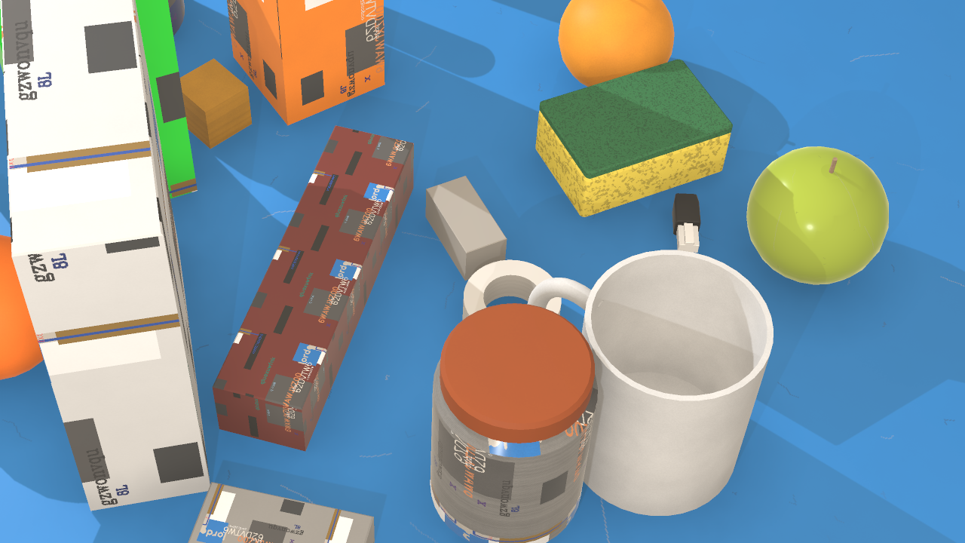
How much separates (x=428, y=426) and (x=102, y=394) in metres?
0.185

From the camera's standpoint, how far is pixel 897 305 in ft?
2.865

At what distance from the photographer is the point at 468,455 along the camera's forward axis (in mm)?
701

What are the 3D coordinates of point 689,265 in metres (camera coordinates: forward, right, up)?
(0.759, 0.102, 0.003)

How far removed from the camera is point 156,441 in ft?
2.409

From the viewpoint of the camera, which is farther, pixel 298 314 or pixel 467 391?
pixel 298 314

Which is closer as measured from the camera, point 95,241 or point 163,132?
point 95,241

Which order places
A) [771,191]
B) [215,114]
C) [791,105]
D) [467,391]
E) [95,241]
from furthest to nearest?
[791,105] > [215,114] > [771,191] > [467,391] > [95,241]

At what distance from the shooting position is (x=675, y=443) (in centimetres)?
72.7

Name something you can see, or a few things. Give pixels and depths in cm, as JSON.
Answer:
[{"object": "box", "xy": [100, 247], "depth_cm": 62.0}, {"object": "block", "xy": [464, 225], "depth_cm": 86.4}]

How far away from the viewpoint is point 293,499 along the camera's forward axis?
29.45 inches

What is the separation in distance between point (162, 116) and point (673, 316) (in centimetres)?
30.2

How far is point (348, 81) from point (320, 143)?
0.144ft

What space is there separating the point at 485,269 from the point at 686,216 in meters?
0.127

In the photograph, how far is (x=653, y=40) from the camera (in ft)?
3.044

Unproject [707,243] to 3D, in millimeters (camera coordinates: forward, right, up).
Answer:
(896, 132, 16)

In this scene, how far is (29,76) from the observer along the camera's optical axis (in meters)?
0.676

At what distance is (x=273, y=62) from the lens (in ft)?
3.004
